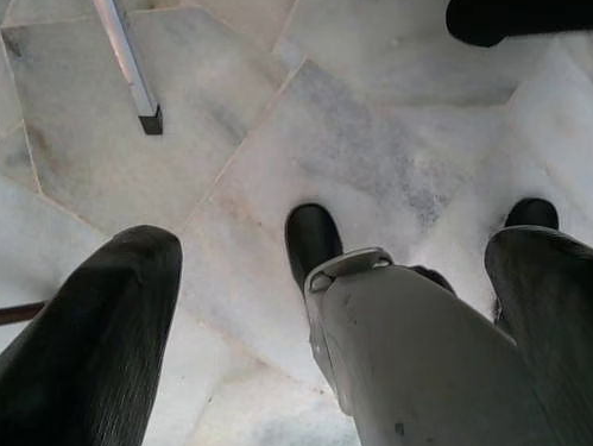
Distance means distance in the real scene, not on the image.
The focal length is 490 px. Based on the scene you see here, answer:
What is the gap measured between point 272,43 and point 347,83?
104 millimetres

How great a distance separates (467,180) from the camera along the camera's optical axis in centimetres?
60.5

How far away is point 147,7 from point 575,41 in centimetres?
53.1

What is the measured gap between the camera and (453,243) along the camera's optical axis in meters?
0.617

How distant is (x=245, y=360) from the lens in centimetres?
62.8

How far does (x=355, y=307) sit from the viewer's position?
0.761 ft

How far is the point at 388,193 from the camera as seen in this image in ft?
1.988

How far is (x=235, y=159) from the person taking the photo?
0.598 metres

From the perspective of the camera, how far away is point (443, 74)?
588mm

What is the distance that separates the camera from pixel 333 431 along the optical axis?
2.114 feet

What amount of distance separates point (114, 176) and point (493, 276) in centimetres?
56.8

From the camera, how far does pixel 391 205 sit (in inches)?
23.94

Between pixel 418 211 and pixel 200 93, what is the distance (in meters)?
0.311

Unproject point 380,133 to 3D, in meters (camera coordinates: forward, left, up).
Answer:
(0.596, -0.105, 0.111)

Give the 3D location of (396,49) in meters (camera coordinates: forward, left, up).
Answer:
(0.585, -0.123, 0.214)

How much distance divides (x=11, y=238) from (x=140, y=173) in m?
0.186

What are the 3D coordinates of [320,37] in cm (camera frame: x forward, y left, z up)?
(58.4, -2.9, 22.8)

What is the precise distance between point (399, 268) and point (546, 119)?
448 mm
